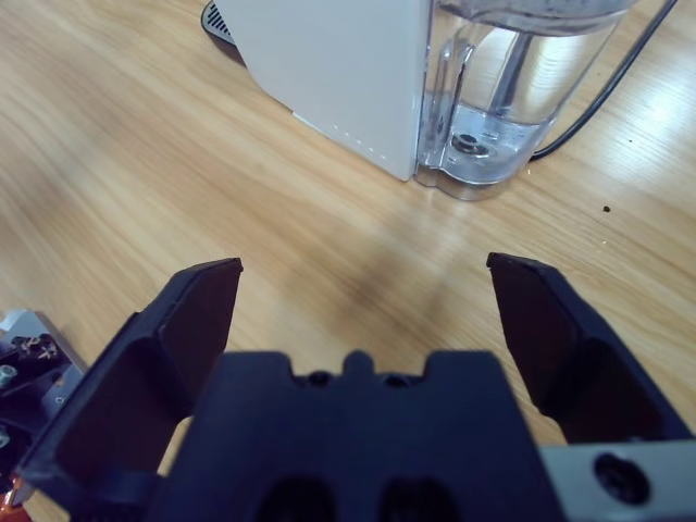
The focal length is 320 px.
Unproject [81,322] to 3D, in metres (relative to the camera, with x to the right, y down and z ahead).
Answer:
(-0.226, 0.037, 0.262)

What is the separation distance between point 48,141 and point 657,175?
1.800ft

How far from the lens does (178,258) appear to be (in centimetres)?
26.6

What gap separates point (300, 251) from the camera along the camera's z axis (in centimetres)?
25.5

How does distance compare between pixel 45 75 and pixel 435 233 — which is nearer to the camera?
pixel 435 233

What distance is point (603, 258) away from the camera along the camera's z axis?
227 millimetres

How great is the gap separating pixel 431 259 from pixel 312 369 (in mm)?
118

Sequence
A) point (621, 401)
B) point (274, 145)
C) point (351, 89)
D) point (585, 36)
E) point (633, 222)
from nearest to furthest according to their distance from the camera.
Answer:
point (621, 401), point (585, 36), point (351, 89), point (633, 222), point (274, 145)

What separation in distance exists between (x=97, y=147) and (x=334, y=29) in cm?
27.7

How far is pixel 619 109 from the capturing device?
253 millimetres

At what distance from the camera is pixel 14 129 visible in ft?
1.085

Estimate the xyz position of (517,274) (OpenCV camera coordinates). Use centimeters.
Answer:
(5.0, -0.1, 10.2)

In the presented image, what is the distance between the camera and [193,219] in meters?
0.274

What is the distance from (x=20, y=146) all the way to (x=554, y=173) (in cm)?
51.2

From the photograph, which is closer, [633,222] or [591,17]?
[591,17]

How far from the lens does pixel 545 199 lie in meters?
0.242

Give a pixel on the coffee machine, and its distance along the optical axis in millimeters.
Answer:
(327, 71), 201 millimeters

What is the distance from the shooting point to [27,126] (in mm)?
329
